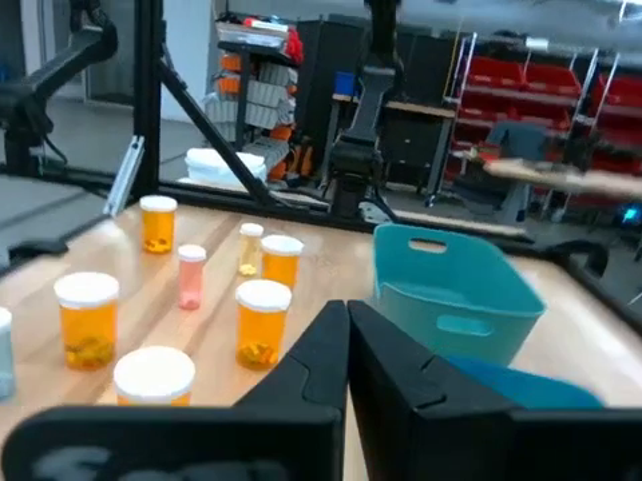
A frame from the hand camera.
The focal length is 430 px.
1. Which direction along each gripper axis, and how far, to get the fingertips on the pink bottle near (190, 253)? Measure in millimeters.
left by 121 mm, down by 104 mm, forward by 300 mm
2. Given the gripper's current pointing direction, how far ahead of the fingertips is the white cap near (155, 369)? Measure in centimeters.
11.5 cm
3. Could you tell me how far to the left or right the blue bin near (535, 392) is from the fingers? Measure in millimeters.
right by 150 mm
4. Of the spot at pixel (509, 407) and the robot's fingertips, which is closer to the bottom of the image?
the spot at pixel (509, 407)
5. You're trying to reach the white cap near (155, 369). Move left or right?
left
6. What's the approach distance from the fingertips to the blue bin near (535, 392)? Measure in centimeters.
14.5 cm
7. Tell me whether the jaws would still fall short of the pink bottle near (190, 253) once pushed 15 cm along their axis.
yes
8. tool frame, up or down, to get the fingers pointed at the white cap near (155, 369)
down
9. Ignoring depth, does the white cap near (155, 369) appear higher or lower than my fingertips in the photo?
lower
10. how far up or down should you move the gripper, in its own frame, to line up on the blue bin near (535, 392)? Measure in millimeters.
down by 145 mm
